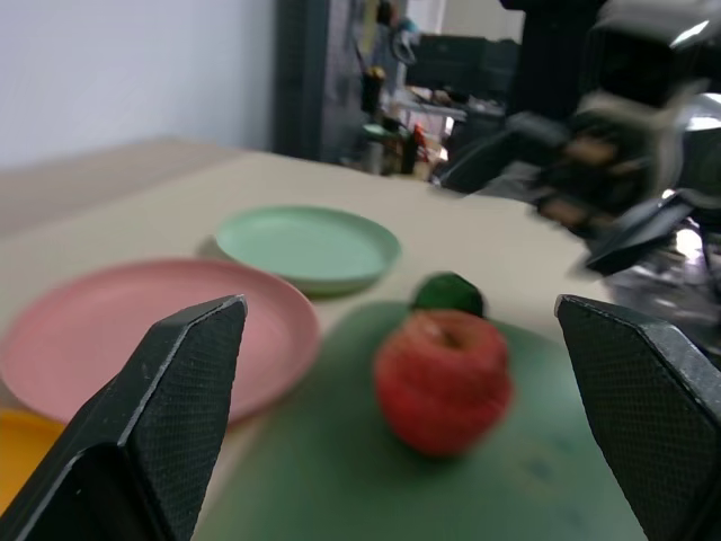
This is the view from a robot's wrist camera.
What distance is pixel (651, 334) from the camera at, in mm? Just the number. 71
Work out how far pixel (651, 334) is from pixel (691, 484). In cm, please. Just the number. 2.2
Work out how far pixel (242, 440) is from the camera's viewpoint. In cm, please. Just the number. 24.2
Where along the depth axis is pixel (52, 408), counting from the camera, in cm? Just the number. 23.0
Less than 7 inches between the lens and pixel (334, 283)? no
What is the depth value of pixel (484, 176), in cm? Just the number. 23.4
